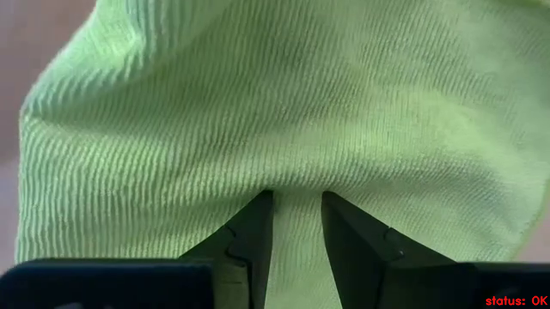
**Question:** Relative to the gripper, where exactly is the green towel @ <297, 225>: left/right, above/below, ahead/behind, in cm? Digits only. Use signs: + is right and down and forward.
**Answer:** -0.2, 1.1, 0.3

